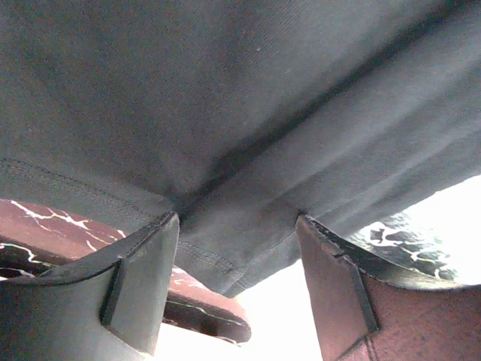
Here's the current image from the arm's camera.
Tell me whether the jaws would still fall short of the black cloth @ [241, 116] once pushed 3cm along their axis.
Nope
